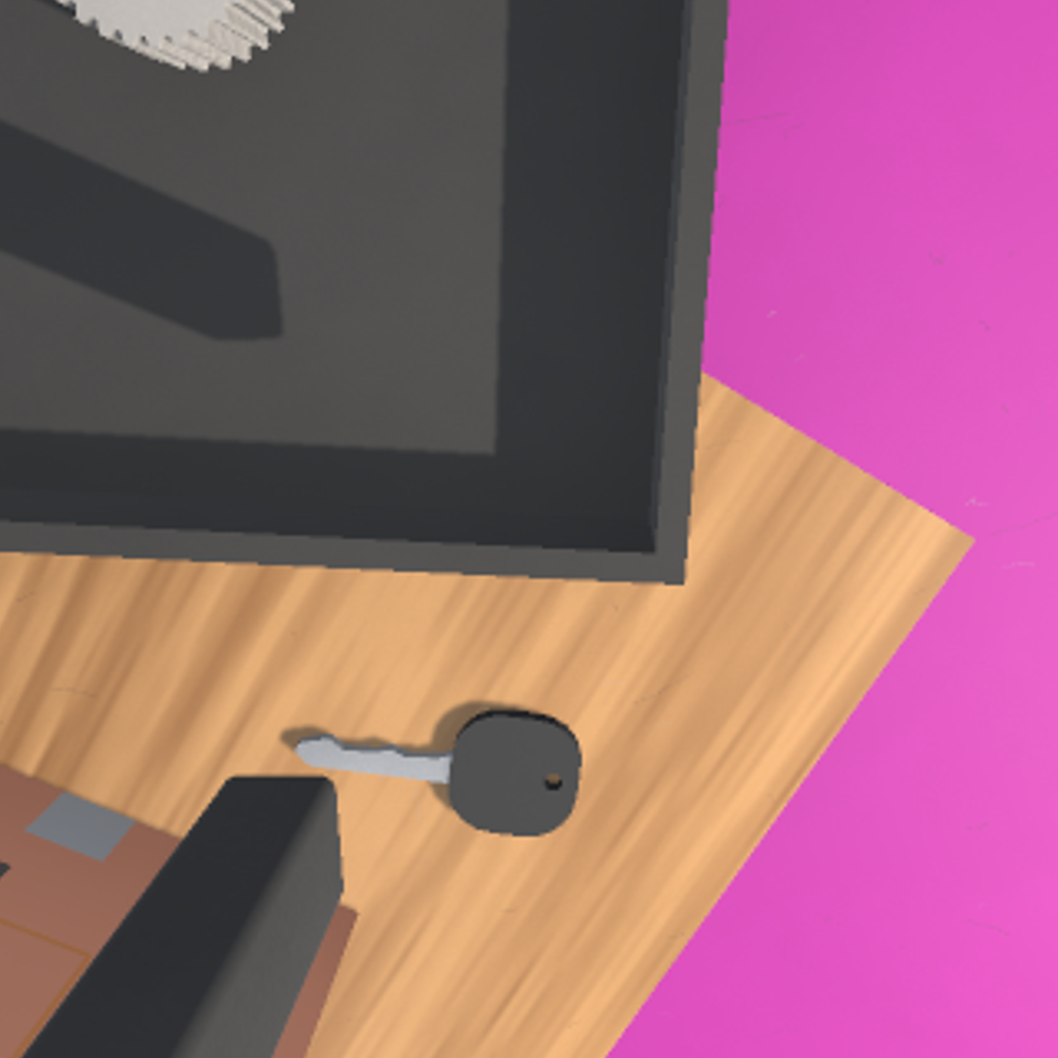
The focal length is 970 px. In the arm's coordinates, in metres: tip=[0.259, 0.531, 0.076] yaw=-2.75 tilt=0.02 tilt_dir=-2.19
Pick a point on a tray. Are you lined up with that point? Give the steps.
Tray: at (143, 239)
Where the gripper would land: (661, 579)
Error right in the picture ≈ -0.096 m
Error up in the picture ≈ 0.066 m
Picture right, in the arm's axes = (cos(yaw), sin(yaw)) = (cos(-2.75), sin(-2.75)) = (-0.924, -0.382)
Picture up, in the arm's axes = (-sin(yaw), cos(yaw)) = (0.382, -0.924)
Move = error right × picture right + error up × picture up = -0.096 × (-0.924, -0.382) + 0.066 × (0.382, -0.924) = (0.114, -0.024) m
Goal = tip + move = (0.259, 0.531) + (0.114, -0.024) = (0.373, 0.507) m
Length of the move = √(0.114² + (-0.024)²) = 0.116 m
Lined up (within 0.02 m)? 0.116 ≥ 0.02, so no
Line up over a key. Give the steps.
Key: at (481, 768)
Where the gripper would land: (661, 579)
Error right in the picture ≈ -0.037 m
Error up in the picture ≈ -0.041 m
Picture right, in the arm's axes = (cos(yaw), sin(yaw)) = (cos(-2.75), sin(-2.75)) = (-0.924, -0.382)
Picture up, in the arm's axes = (-sin(yaw), cos(yaw)) = (0.382, -0.924)
Move = error right × picture right + error up × picture up = -0.037 × (-0.924, -0.382) + (-0.041) × (0.382, -0.924) = (0.019, 0.052) m
Goal = tip + move = (0.259, 0.531) + (0.019, 0.052) = (0.278, 0.583) m
Length of the move = √(0.019² + 0.052²) = 0.055 m
Lined up before moving (within 0.02 m)? 0.055 ≥ 0.02, so no
